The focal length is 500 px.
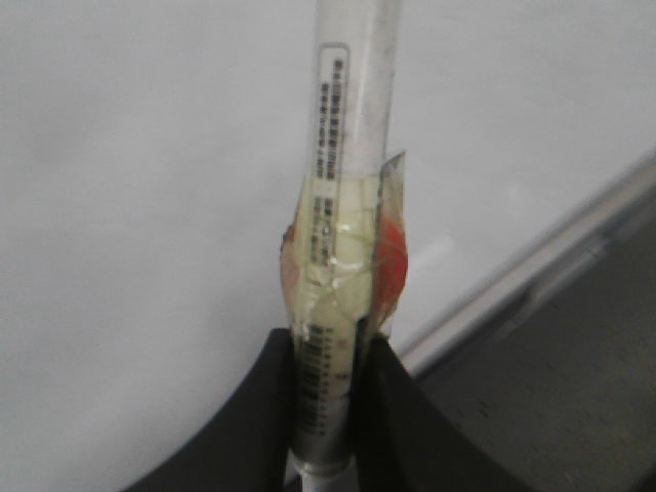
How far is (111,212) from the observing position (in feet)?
0.606

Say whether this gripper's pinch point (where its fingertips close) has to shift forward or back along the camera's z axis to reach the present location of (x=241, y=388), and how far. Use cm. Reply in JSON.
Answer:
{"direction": "back", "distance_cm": 3.0}

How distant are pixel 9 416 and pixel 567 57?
27.6cm

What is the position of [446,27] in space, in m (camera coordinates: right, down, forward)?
(0.046, -0.078, 0.200)

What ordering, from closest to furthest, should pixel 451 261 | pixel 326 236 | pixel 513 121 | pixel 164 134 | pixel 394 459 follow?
pixel 394 459, pixel 326 236, pixel 164 134, pixel 513 121, pixel 451 261

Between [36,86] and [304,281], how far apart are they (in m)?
0.122

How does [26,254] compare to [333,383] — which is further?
[26,254]

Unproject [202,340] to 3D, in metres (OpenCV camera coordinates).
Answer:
(-0.055, 0.050, 0.219)

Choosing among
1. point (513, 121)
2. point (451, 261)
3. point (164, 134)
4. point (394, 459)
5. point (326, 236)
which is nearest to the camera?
point (394, 459)

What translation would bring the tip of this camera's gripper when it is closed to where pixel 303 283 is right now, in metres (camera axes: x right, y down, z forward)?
(-0.004, -0.022, -0.020)

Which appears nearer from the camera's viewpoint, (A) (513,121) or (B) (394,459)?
(B) (394,459)

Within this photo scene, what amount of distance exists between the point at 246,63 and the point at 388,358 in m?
0.123

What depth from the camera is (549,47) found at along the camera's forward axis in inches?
8.62

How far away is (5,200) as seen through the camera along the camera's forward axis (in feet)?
0.563

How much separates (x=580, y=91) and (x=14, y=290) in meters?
0.249

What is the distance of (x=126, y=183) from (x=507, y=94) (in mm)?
162

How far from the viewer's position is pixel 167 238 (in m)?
0.196

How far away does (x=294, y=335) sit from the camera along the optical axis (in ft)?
0.338

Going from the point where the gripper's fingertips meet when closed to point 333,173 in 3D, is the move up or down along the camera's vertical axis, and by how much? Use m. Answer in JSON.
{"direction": "up", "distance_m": 0.042}

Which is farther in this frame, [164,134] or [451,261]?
[451,261]

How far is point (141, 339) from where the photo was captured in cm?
20.9

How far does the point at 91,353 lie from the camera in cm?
20.4

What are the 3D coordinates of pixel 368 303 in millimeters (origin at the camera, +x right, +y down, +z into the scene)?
(8, 15, 100)

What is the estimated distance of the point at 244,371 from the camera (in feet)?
0.766

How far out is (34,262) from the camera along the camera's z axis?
7.20 inches

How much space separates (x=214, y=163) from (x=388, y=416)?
133 mm

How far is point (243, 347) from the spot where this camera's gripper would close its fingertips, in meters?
0.120
